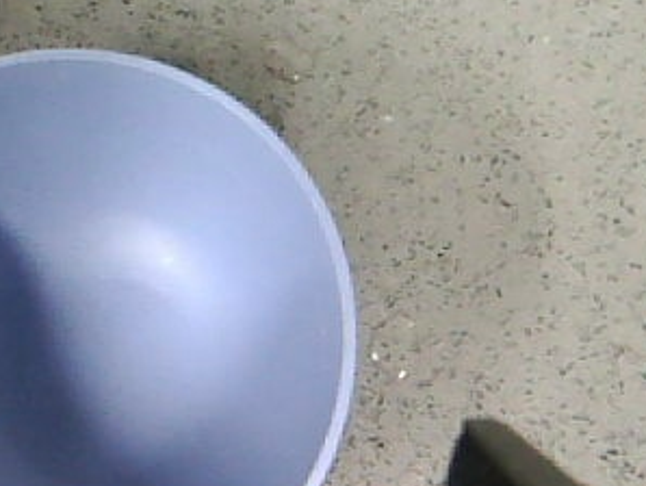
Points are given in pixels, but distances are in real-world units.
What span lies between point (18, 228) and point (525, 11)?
0.589 ft

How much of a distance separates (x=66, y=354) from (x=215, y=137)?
8.6 centimetres

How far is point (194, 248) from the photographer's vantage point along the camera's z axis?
0.316 meters

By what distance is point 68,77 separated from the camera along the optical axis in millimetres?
274

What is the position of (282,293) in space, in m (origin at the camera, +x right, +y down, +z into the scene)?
(-0.011, 0.014, 0.292)

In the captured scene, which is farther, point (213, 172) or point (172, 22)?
point (172, 22)

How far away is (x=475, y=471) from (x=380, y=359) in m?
0.216

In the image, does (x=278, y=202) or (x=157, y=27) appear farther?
(x=157, y=27)

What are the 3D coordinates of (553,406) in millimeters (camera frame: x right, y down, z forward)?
(66, 47, 318)

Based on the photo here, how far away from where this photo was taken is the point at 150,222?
1.038 feet

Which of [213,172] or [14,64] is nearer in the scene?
[14,64]

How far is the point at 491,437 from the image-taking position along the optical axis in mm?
112

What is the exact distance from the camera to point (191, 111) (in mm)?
273

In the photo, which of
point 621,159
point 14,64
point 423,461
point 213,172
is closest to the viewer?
point 14,64

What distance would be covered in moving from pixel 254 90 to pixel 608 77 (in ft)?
0.369

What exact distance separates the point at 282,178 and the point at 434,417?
9.3 cm

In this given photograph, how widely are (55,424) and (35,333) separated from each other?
28 millimetres

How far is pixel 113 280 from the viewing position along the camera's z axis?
12.51 inches

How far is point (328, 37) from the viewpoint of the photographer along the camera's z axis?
1.169 ft

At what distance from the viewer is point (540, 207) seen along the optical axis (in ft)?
1.108

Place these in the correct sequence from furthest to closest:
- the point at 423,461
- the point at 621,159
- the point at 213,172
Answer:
the point at 621,159
the point at 423,461
the point at 213,172

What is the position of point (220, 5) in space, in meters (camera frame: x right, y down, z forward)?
(-0.035, -0.081, 0.360)

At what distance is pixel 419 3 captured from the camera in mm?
360
